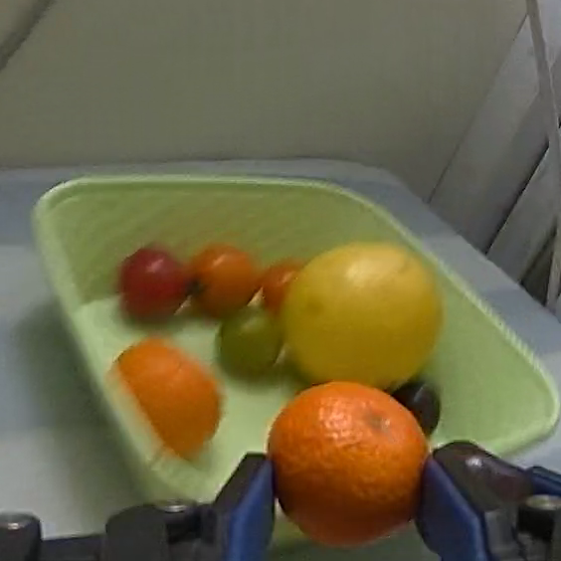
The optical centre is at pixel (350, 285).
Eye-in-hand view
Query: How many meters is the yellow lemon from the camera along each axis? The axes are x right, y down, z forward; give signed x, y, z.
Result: [0.001, 0.006, 0.282]
